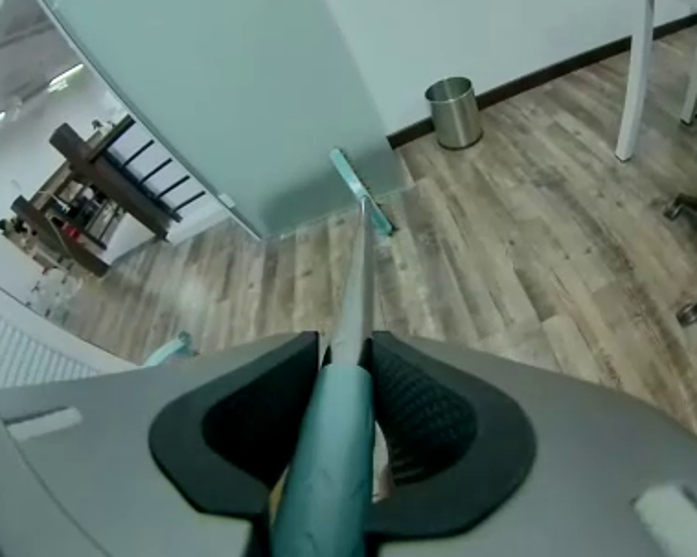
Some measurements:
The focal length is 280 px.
[request] Depth of the spot at pixel (381, 151) from the viewer?
A: 152 centimetres
B: 108 centimetres
[reply] B
[request] Depth of the spot at pixel (451, 2) from the viewer?
A: 77 centimetres
B: 126 centimetres
[reply] A
[request] Depth of the spot at pixel (216, 280) from the viewer?
A: 157 centimetres
B: 73 centimetres
C: 34 centimetres
D: 16 centimetres
[reply] A
[request] Depth of the spot at pixel (451, 102) from the viewer?
A: 52 centimetres
B: 27 centimetres
C: 101 centimetres
D: 14 centimetres
[reply] C
